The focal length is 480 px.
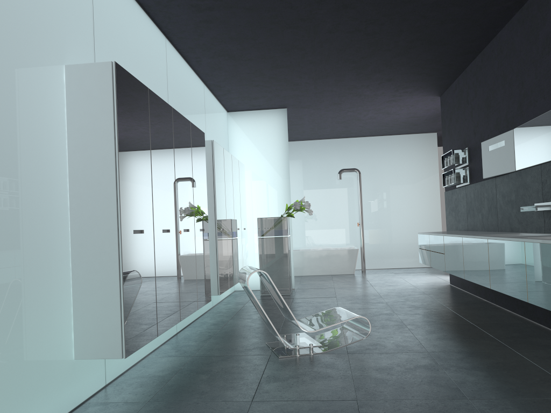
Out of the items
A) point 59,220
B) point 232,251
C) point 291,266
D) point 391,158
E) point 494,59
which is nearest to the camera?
point 59,220

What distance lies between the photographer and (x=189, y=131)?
5.53 metres

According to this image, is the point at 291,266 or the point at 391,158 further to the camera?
the point at 391,158

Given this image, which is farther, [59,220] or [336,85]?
[336,85]

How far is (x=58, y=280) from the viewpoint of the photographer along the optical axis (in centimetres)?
339

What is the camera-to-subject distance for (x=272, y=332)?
5094 mm

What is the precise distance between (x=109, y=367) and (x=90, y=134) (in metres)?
1.99

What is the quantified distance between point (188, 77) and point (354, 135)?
722cm

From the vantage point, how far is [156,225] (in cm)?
431

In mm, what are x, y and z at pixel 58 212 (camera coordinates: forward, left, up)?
(3429, 1561, 34)

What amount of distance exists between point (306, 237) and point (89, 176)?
34.2ft

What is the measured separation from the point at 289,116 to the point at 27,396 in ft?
28.5

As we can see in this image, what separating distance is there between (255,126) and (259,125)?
9cm

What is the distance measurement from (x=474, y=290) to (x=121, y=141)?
6564mm

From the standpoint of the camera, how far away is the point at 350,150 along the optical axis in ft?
44.7

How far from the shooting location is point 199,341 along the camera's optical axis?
554 centimetres

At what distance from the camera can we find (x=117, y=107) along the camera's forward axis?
140 inches

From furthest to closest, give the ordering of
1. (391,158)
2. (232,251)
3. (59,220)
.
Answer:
(391,158) > (232,251) > (59,220)

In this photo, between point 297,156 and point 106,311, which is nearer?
point 106,311

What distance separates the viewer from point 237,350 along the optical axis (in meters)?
5.02

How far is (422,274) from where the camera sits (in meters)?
11.6

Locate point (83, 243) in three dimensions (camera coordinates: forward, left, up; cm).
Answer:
(356, 143, -20)

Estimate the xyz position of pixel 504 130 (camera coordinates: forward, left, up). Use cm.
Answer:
(642, -308, 116)
